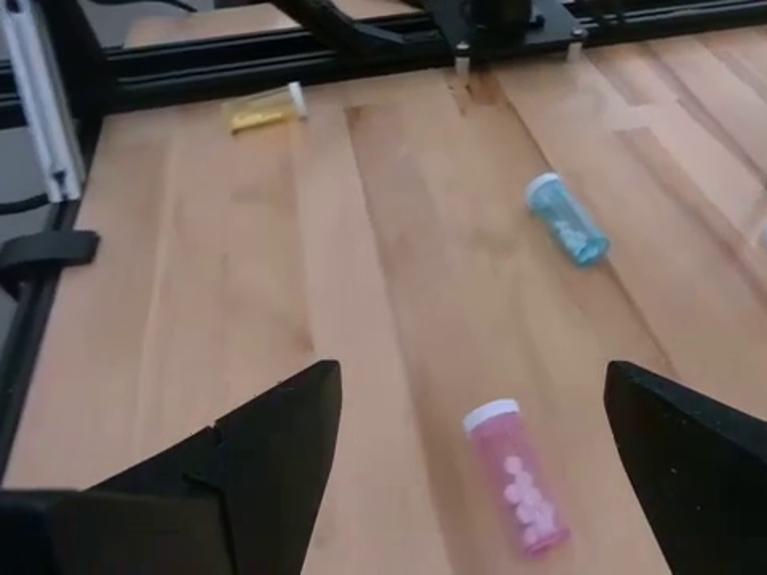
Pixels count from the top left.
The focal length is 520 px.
Prompt: If this photo were cropped to just its right half, would most of the pink vial at (515, 478) survive the crop?
[A] no
[B] yes
Response: B

Prompt: Were the teal vial at (566, 219) exchanged with an item placed at the very middle of the picture, in which direction, left or right, would the teal vial at (566, 219) be carried?
[A] right
[B] left
Response: B

Prompt: If you had to point to where the teal vial at (566, 219) isn't, would you point right or left of centre?
[A] right
[B] left
Response: B

Prompt: Measuring sideways from the pink vial at (515, 478), which edge of the frame, left or right, could a ruler reach only in the longest distance?
[A] right
[B] left
Response: B

